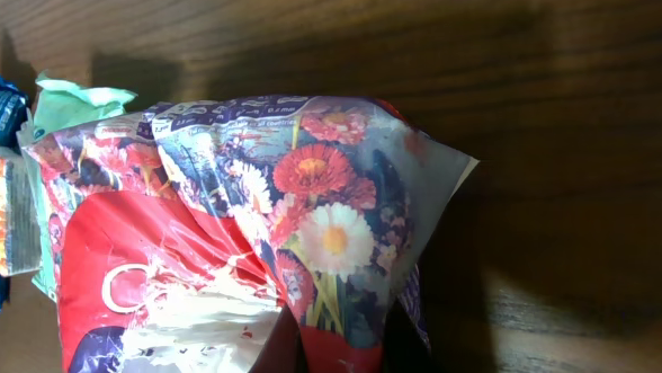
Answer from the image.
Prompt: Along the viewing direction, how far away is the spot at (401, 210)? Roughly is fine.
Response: 7 centimeters

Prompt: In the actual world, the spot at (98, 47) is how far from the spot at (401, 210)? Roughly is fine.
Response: 21 centimeters

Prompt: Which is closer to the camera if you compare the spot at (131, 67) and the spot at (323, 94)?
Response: the spot at (323, 94)

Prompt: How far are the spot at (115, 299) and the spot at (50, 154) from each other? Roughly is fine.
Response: 5 centimeters

